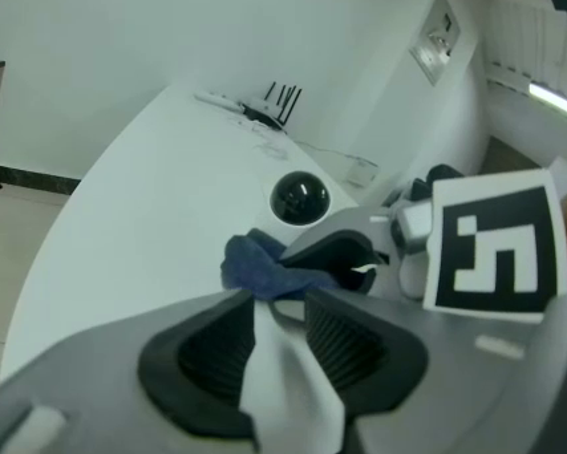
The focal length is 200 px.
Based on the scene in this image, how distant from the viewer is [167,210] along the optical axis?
8.62 inches

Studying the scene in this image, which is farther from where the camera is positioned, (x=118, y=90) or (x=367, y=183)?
(x=367, y=183)

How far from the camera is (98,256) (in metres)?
0.14

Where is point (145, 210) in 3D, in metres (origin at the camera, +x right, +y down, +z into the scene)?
(-0.159, -0.014, 0.200)

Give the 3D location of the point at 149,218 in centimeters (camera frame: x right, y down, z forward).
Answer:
(-14.9, -0.5, 19.6)

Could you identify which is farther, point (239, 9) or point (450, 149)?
point (450, 149)

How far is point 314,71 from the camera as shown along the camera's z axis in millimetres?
929

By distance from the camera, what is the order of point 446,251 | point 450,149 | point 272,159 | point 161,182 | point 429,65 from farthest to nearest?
point 450,149, point 429,65, point 272,159, point 161,182, point 446,251

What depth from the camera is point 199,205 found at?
0.836ft

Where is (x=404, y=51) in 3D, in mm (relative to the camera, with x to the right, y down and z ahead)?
(739, -987, 793)

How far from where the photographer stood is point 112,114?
0.69m

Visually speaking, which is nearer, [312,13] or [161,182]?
[161,182]

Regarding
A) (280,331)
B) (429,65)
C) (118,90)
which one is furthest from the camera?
(429,65)

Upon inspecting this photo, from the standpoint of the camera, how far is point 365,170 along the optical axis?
1396mm

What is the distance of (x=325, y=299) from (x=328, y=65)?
1306 mm

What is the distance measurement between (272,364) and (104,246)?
17.9cm

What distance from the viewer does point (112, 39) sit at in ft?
1.45

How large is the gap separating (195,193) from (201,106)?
1.949 ft

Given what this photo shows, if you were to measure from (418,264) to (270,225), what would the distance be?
13.6cm

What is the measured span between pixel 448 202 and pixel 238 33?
1.10m

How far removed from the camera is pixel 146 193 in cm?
22.0

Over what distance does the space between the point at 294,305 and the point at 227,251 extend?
6.9cm

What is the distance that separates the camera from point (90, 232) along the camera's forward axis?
145 mm
